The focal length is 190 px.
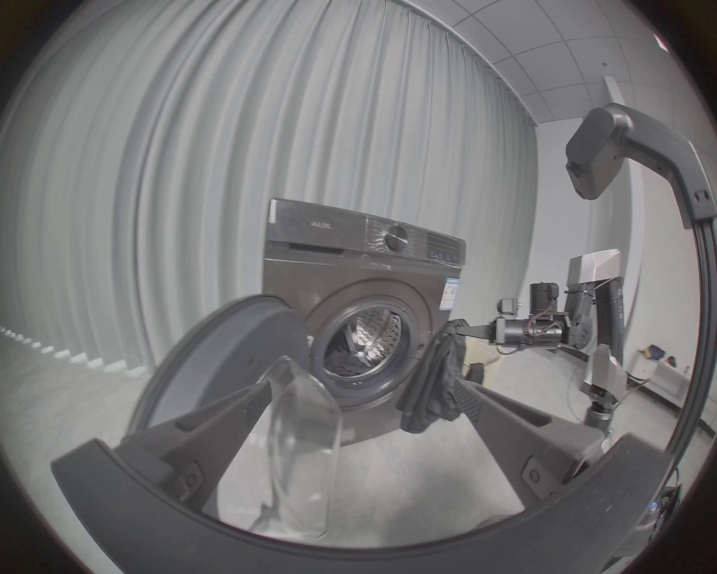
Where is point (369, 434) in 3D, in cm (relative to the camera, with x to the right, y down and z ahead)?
(4.7, 60.4, 67.0)

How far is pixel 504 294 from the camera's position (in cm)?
184.7

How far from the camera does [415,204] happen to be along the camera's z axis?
1.096m

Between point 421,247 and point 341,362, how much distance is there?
523 millimetres

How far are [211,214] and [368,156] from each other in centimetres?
82.1

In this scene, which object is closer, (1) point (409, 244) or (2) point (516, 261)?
(1) point (409, 244)

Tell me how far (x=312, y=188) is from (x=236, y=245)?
43.7cm

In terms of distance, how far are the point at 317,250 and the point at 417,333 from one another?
1.370 ft

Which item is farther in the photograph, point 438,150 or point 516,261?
point 516,261

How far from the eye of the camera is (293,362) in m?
0.298

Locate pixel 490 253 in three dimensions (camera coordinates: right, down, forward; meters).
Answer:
(1.203, -0.294, 1.539)

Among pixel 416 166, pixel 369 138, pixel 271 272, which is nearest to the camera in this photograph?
pixel 271 272

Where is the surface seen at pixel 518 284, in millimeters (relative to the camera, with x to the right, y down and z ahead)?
(1973, -8, 1962)

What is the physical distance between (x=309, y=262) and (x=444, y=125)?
1.416m

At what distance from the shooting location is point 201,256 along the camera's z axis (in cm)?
72.5

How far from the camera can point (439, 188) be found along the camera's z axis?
1.141m

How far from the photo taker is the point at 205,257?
734 mm

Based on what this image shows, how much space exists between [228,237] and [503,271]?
2.307 meters

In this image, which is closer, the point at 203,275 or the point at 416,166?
the point at 203,275

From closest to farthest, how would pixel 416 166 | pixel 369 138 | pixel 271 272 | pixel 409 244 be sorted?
pixel 271 272 → pixel 409 244 → pixel 369 138 → pixel 416 166

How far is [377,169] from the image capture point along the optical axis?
3.143ft

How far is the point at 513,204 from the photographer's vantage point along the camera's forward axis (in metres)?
1.548

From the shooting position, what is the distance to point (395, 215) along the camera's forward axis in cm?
107.4
